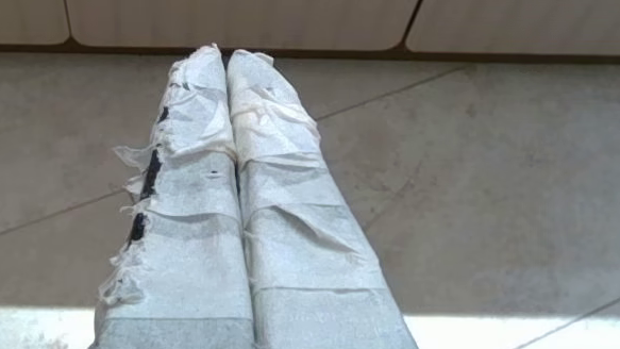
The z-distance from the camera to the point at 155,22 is 851mm.
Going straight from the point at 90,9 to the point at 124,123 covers 157mm.
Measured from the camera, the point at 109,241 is 797mm away.
